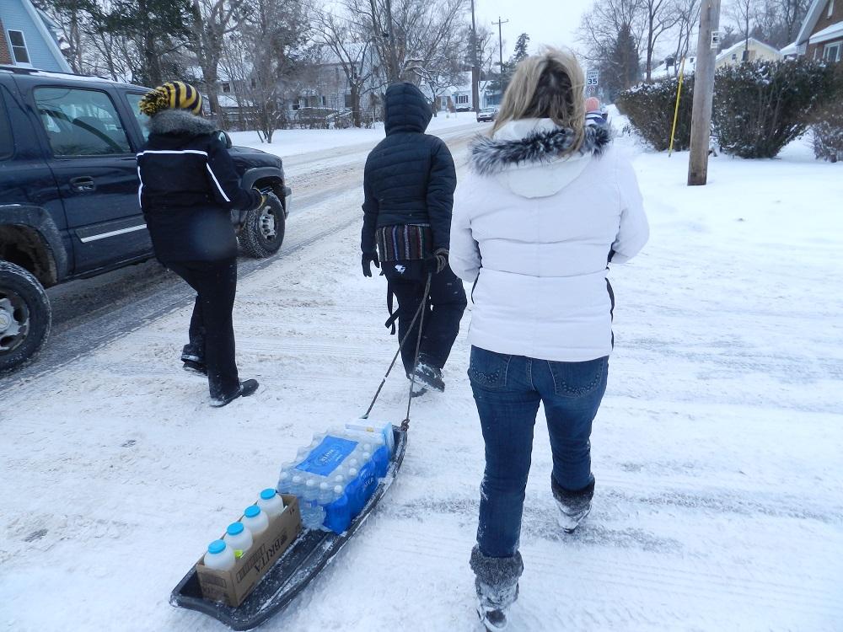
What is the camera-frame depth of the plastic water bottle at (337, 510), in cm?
245.9
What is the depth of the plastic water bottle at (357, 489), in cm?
254.9
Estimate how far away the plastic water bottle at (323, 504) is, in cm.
244.9
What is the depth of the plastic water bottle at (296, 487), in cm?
250.0
